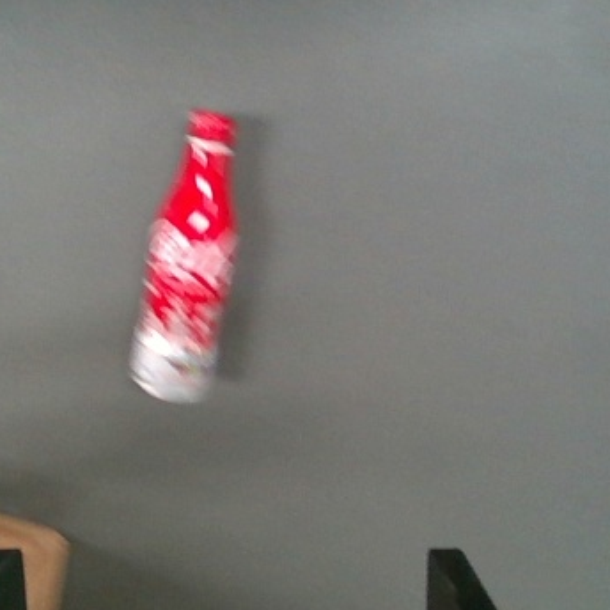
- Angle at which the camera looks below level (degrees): 75°
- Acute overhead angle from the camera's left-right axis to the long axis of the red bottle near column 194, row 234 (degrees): 77°
